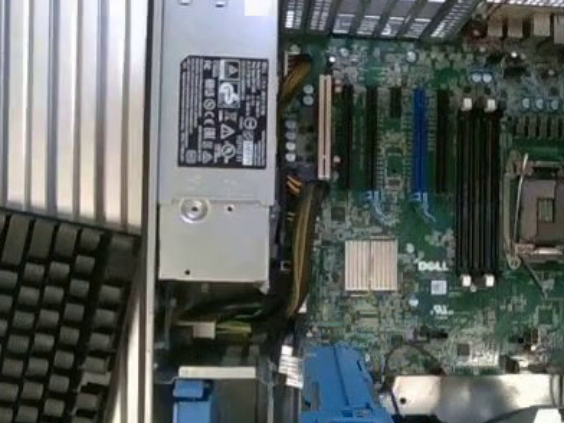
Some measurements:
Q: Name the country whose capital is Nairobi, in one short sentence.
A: Nairobi is the capital of Kenya.
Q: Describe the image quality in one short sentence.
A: The image is evenly lit but low in resolution, so the fine print is hard to read.
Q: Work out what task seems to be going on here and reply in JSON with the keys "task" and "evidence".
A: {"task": "servicing or disassembling a desktop computer", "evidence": "the case is open, with its internal parts exposed"}
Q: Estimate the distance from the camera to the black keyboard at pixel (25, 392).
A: 436 millimetres
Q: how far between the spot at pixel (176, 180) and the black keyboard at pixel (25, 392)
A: 238 millimetres
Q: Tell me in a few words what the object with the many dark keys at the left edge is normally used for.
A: Typing text into a computer.
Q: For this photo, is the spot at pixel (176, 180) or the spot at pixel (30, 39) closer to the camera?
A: the spot at pixel (176, 180)
